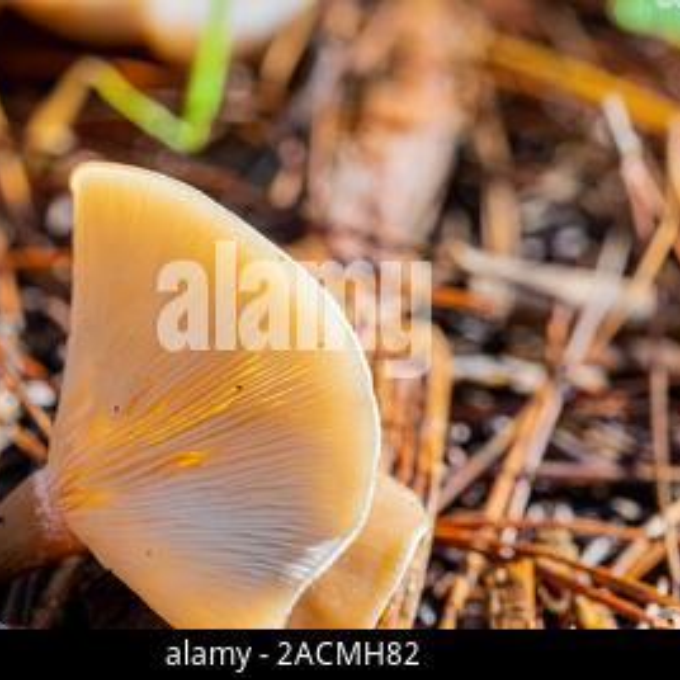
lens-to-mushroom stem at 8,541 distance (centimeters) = 22.3
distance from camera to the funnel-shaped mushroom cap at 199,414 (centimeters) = 21.3
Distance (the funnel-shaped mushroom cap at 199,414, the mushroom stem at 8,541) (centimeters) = 2.8
